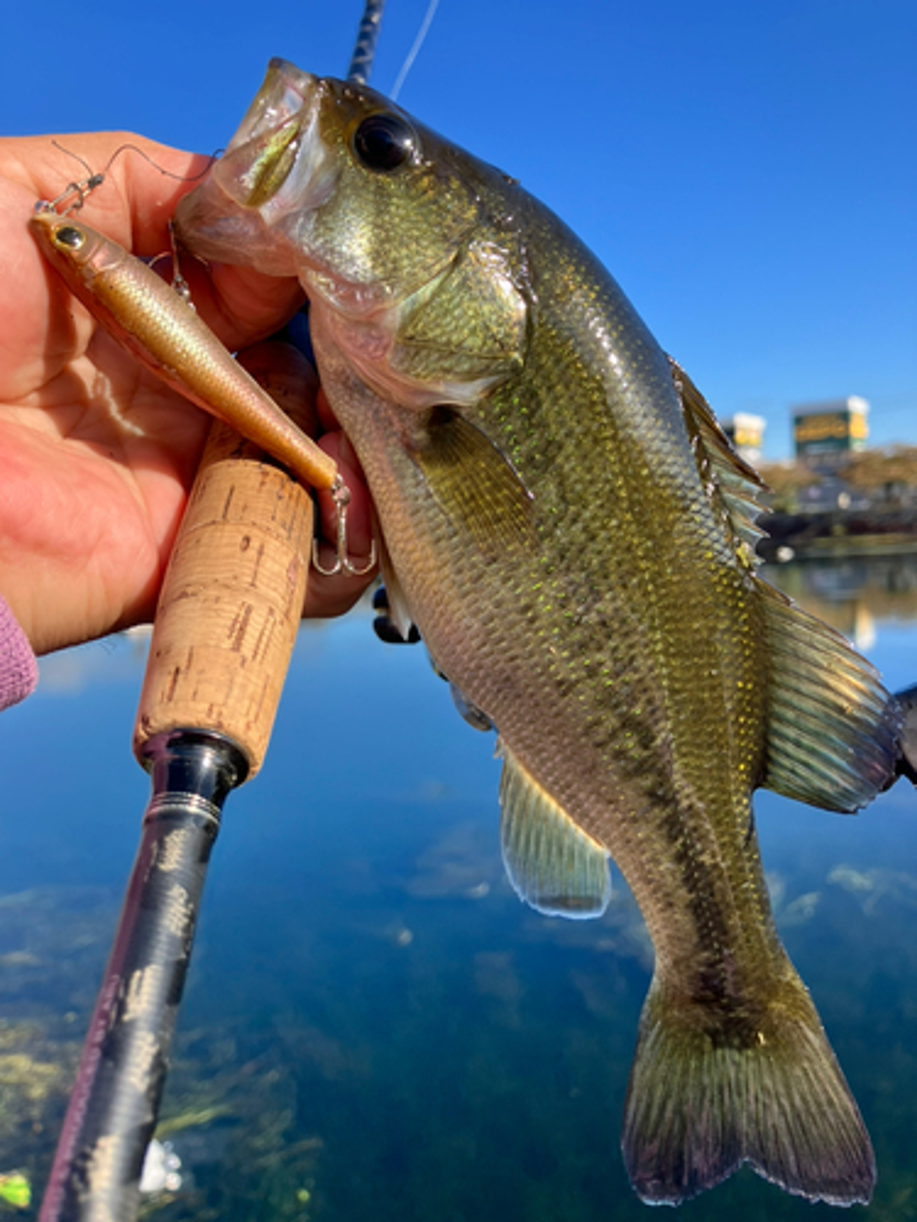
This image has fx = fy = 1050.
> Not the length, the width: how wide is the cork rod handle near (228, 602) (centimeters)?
2.8 cm
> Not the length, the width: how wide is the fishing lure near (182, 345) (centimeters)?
1.3 cm
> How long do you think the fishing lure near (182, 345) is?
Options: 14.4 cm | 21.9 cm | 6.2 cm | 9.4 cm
9.4 cm
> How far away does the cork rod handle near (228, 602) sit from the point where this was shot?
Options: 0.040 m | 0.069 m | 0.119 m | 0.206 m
0.206 m
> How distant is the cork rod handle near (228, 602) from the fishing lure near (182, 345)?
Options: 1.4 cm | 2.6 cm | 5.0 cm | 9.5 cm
5.0 cm
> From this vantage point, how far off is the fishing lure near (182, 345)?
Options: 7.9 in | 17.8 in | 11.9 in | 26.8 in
7.9 in
